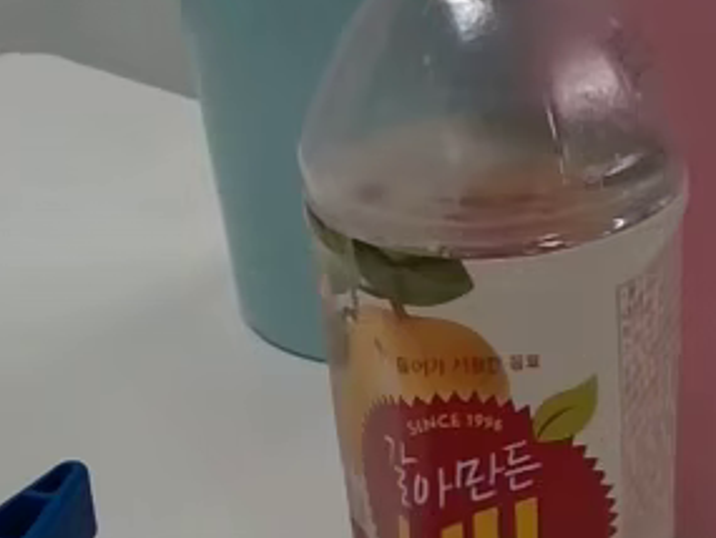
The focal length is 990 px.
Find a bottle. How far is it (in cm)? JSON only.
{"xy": [493, 207], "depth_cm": 14.6}
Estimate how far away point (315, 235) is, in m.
0.165
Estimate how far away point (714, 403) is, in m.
0.254
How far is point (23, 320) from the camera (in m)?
0.427
